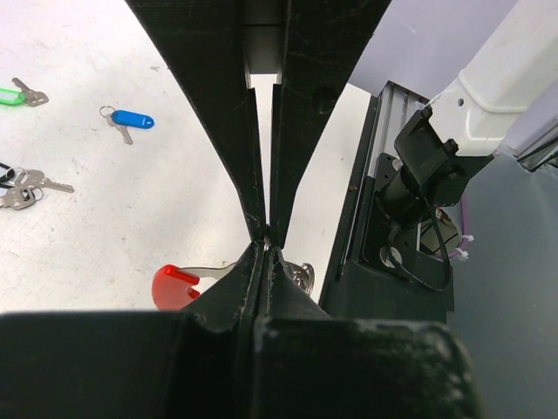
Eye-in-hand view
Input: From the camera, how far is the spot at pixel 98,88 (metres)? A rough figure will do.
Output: Approximately 0.44 m.
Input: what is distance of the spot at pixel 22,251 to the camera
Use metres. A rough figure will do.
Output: Approximately 0.31 m.
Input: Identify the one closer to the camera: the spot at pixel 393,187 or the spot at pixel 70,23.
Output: The spot at pixel 393,187.
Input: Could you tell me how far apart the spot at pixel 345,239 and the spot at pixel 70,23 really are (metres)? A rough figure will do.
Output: Approximately 0.50 m.
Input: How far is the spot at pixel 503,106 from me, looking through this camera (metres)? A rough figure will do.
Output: Approximately 0.28 m.
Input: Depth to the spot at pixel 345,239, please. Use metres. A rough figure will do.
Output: Approximately 0.42 m.
